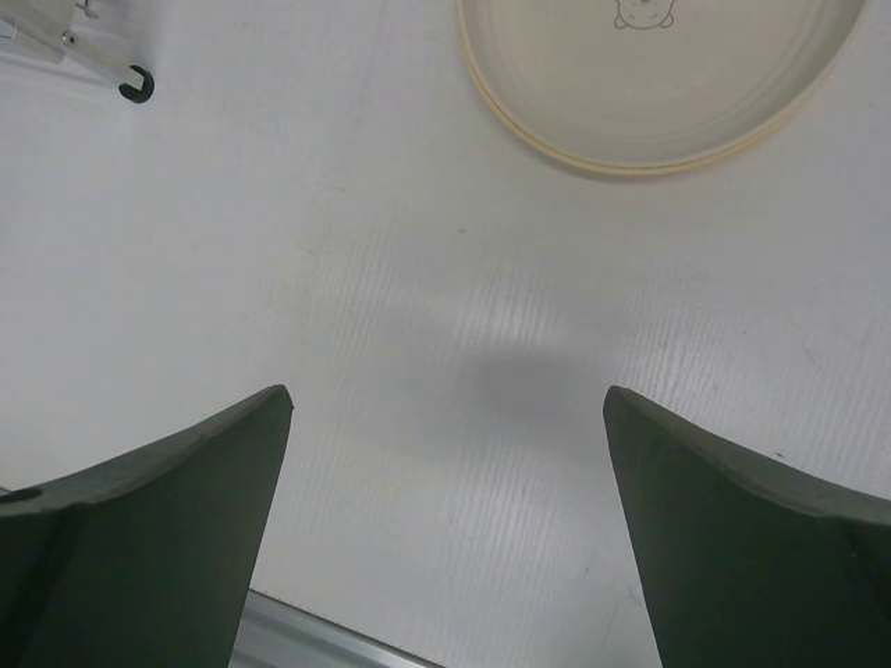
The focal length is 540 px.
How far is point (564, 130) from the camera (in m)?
0.309
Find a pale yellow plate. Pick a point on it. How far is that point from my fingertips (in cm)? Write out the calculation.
Where the fingertips would meet: pixel (442, 405), depth ≈ 14.9 cm
Pale yellow plate: pixel (617, 86), depth ≈ 29.8 cm
Ahead = object depth - fingertip depth = 29.8 - 14.9 = 14.9 cm
Right of the fingertips ≈ 9.6 cm
Down from the fingertips ≈ -15.8 cm
Total distance = √(ahead² + right² + down²) = √(14.9² + 9.6² + (-15.8)²) = 23.7 cm
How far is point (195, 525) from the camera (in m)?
0.098
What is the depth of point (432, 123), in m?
0.330
